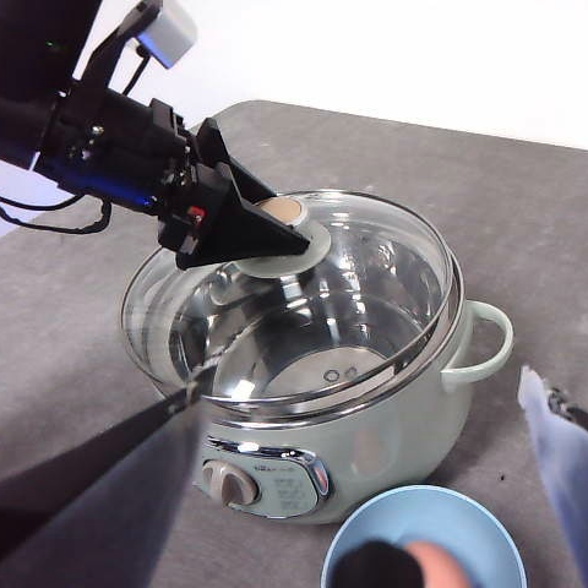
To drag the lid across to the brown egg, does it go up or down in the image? down
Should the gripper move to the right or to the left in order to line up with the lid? left
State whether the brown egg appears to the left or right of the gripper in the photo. right
